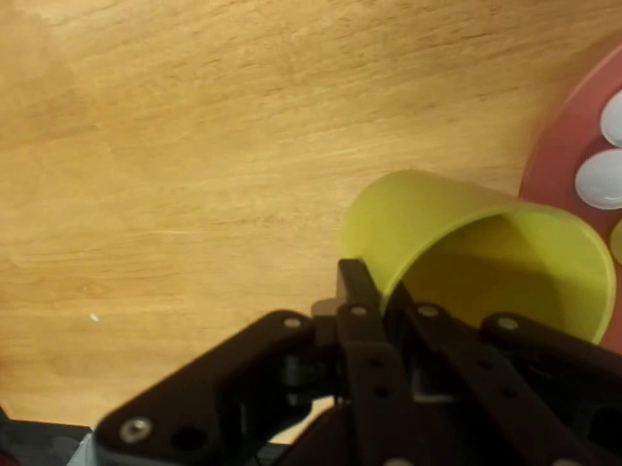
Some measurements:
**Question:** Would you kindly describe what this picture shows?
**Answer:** A black robotic gripper is at the rim of a yellow cup lying on its side on a wooden surface, next to a partly visible reddish-pink object with a curved edge and round white and yellow pieces on it.

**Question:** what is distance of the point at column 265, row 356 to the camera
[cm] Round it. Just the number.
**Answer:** 11

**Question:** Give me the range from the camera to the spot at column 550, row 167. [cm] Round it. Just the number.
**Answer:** 21

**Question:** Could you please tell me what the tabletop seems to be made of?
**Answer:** The tabletop seems to be made of wood.

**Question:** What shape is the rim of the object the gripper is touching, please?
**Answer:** Its rim is round, appearing as an oval from this angle.

